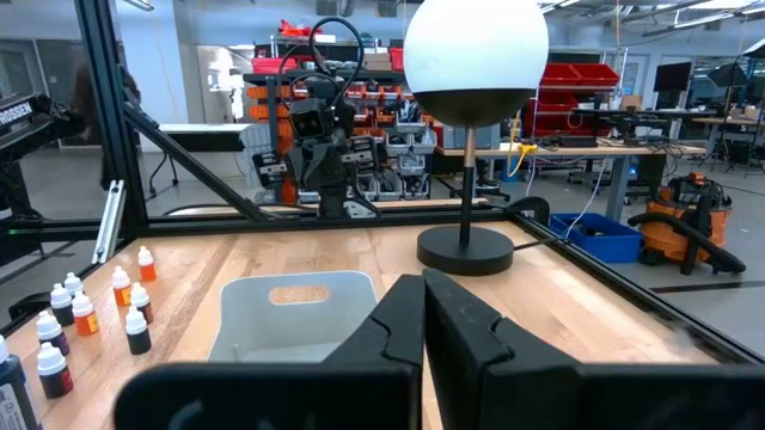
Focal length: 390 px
how far forward along the tool axis is the white cap at (51,362) relative to the finger tips
(in mm) Answer: 163 mm.
Which direction and how far sideways to align the fingertips with the white cap at (51,362)? (in mm) Answer: 291 mm left.
The white bin at (269,332) is the target. How far do I shift sideways and vertically to align? (in mm) Answer: 126 mm left; 189 mm down.
How far past the fingertips, in the pointing direction, is the white bin at (269,332)? (in mm) Answer: 225 mm.
